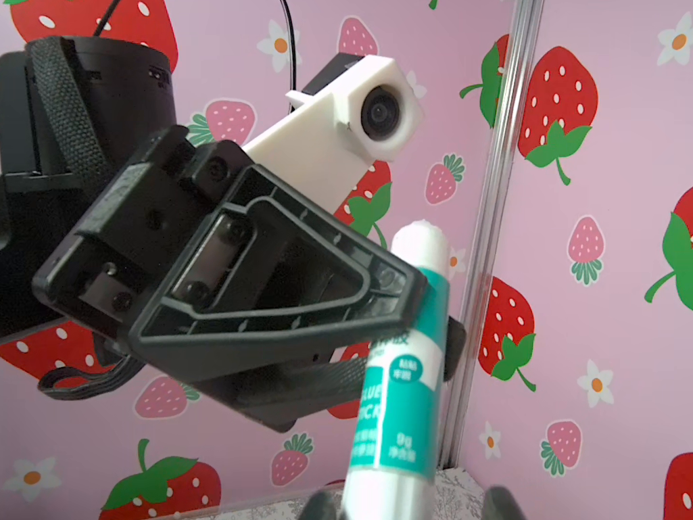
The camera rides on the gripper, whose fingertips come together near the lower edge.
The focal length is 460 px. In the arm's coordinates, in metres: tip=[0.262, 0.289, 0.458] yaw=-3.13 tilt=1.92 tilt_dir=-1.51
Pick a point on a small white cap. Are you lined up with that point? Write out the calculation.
Small white cap: pixel (385, 499)
Spot straight below the gripper: (409, 518)
Error right in the image ≈ -0.006 m
Error up in the image ≈ 0.001 m
Image right, in the arm's axes = (cos(yaw), sin(yaw)) = (cos(-3.13), sin(-3.13)) = (-1.000, -0.012)
Image up, in the arm's axes = (-sin(yaw), cos(yaw)) = (0.012, -1.000)
Move = error right × image right + error up × image up = -0.006 × (-1.000, -0.012) + 0.001 × (0.012, -1.000) = (0.006, -0.001) m
New position = tip + move = (0.262, 0.289) + (0.006, -0.001) = (0.268, 0.288) m
Distance to move = √(0.006² + (-0.001)²) = 0.006 m
Lined up (within 0.02 m)? 0.006 < 0.02, so yes
